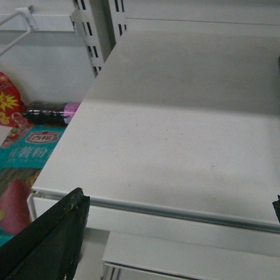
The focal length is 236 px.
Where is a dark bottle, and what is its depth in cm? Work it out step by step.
Location: (49, 109)
Edge pixels: (50, 123), (51, 103)
Span in the image = √((51 − 50)² + (123 − 103)²) = 20 px
Real span ≈ 5.1 cm
Depth = focal length × real span / span in the image = 236 × 5.1 / 20 = 60.2 cm
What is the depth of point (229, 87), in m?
0.330
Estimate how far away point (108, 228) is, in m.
0.231
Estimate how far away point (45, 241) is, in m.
0.071
